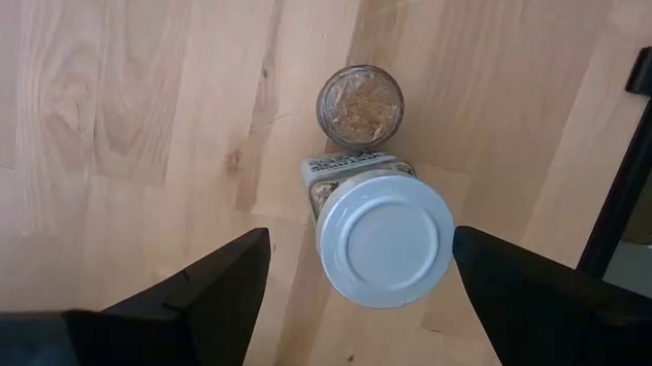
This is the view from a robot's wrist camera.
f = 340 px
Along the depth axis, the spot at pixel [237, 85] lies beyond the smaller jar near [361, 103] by 5 centimeters.
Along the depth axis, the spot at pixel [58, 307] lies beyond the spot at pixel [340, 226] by 13 centimeters.
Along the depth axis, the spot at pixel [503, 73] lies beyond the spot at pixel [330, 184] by 7 centimeters.
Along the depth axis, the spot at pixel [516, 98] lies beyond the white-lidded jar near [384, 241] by 10 centimeters.
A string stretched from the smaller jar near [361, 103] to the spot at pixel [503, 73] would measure 11 centimeters.
